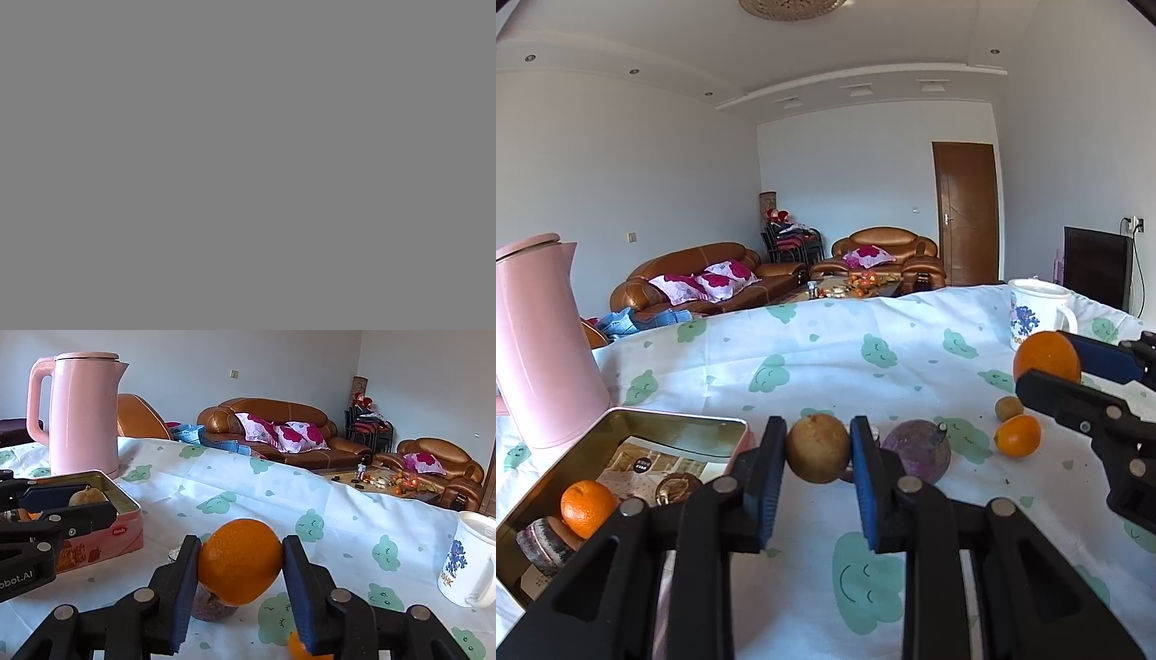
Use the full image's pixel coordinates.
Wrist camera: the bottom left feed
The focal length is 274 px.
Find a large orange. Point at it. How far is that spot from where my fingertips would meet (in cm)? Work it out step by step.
Where the fingertips would meet: pixel (242, 547), depth ≈ 12.9 cm
Large orange: pixel (239, 559), depth ≈ 10.4 cm
Forward = object depth − fingertip depth = 10.4 − 12.9 = -2.5 cm
Right of the fingertips ≈ -0.1 cm
Down from the fingertips ≈ -0.2 cm
Total distance = √(forward² + right² + down²) = √((-2.5)² + (-0.1)² + (-0.2)²) = 2.5 cm
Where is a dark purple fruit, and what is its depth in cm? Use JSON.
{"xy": [212, 606], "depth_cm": 18.9}
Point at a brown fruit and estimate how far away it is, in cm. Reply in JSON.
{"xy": [88, 497], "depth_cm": 15.8}
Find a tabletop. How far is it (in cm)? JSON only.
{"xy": [325, 504], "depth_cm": 40.2}
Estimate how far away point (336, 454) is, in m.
3.003
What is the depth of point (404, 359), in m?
3.538
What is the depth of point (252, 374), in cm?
310.8
